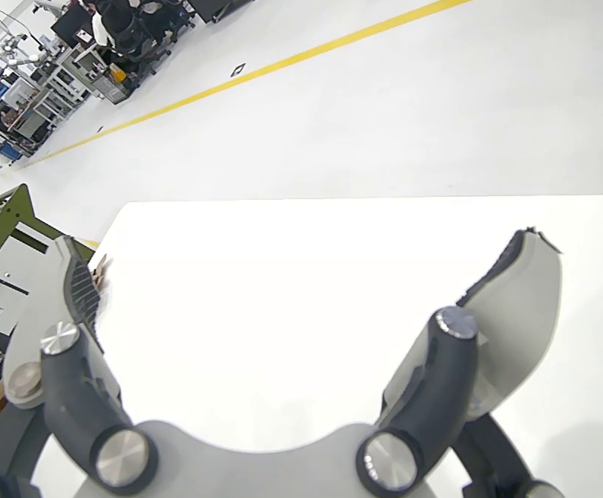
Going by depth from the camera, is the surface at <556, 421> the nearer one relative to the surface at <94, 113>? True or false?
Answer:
true
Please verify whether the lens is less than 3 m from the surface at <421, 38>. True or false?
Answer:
true
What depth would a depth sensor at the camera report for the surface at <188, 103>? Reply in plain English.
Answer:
Maybe 2.1 m.
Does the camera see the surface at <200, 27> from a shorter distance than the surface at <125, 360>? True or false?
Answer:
false
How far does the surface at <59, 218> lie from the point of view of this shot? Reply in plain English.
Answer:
Close to 2.3 m.
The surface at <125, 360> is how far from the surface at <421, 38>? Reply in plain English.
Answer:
My estimate is 1.5 m.
